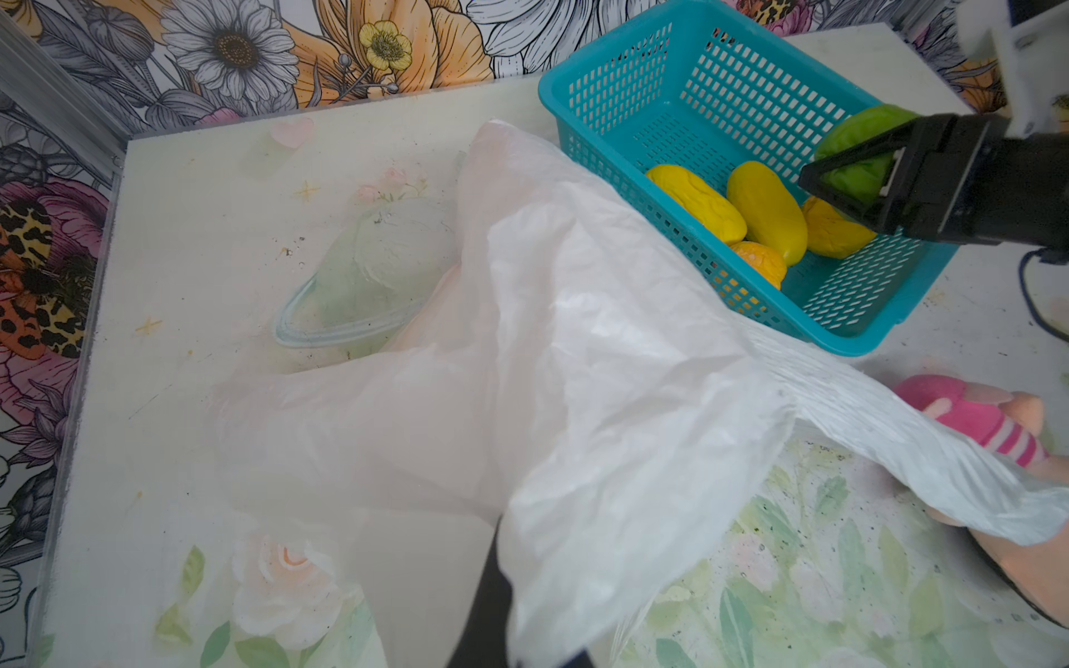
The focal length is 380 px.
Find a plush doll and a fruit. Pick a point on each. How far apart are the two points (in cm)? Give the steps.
Plush doll: pixel (944, 395), depth ≈ 30.1 cm
Fruit: pixel (759, 196), depth ≈ 39.8 cm
Difference across the image ≈ 20.0 cm
Depth difference = 39.8 − 30.1 = 9.7 cm
Straight-line distance = √(difference across the image² + depth difference²) = √(20.0² + 9.7²) = 22.2 cm
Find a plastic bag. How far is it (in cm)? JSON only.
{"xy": [621, 404], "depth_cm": 8.0}
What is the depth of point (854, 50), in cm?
57.5
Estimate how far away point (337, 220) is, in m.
0.422
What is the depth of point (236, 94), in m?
0.477
